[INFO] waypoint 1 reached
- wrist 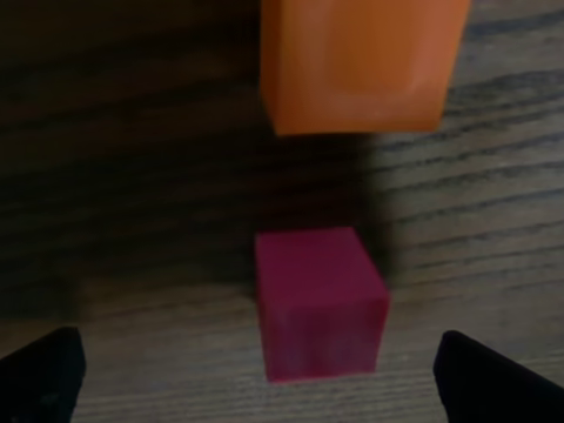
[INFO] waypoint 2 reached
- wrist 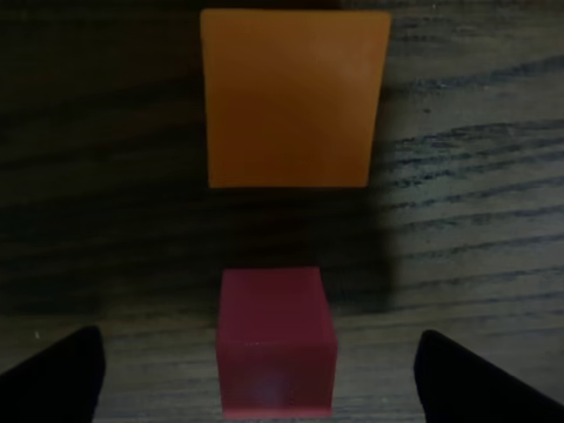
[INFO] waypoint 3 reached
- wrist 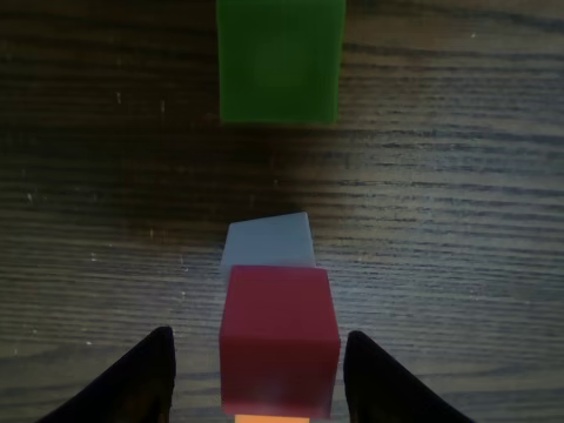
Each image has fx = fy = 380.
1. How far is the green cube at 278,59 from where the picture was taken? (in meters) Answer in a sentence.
The green cube at 278,59 lies at roughly 0.079m from the camera.
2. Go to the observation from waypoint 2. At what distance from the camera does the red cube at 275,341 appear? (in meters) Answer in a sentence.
In camera coordinates, the red cube at 275,341 has a depth of 0.078m.
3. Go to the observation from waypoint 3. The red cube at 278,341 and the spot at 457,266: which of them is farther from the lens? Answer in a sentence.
Measured from the camera, the farther of the red cube at 278,341 and the spot at 457,266 is the spot at 457,266.
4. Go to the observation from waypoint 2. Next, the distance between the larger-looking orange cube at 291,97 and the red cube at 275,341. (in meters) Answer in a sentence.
In the real scene, the larger-looking orange cube at 291,97 and the red cube at 275,341 are separated by 0.048m, point to point.
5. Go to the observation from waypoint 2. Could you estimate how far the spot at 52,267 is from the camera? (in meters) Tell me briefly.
The spot at 52,267 is at a depth of 0.095m.
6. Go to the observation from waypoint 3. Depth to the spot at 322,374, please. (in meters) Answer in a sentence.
The spot at 322,374 has a depth from the camera of 0.081m.
